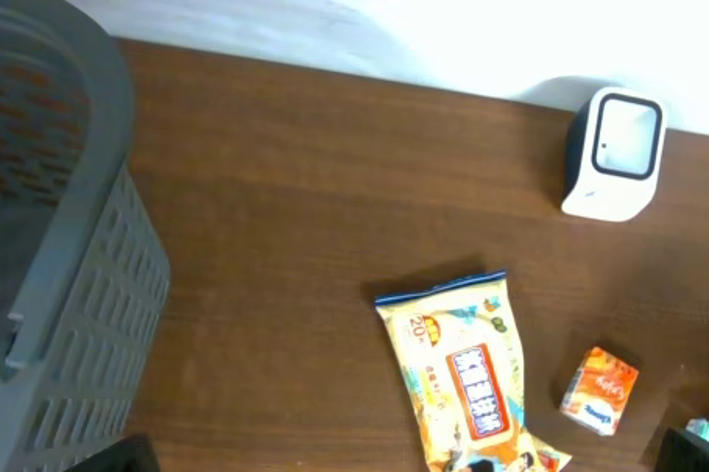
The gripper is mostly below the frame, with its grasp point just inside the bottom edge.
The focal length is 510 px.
For alignment with the basket seen at (x=21, y=78), is a rightward move of the end effector required? No
distance from fingertips to the snack bag seen at (x=449, y=321)? Around 406mm
What is the remaining forward travel for the fingers to reach the basket seen at (x=21, y=78)? Around 246mm
